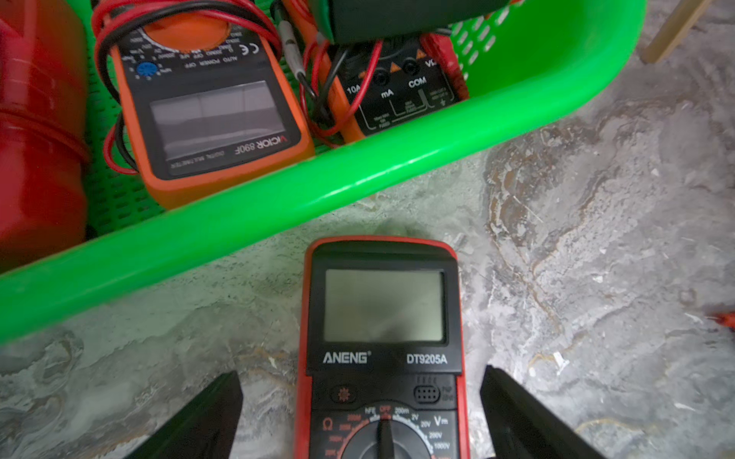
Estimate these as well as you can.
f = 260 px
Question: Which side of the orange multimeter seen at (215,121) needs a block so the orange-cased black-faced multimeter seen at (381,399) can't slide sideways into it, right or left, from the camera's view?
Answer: right

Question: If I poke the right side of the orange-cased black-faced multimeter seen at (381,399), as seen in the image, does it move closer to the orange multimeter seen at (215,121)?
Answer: yes

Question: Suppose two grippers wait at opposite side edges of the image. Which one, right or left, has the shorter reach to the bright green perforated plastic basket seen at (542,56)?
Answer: right

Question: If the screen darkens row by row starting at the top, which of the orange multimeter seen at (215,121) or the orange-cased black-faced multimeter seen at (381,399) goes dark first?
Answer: the orange multimeter

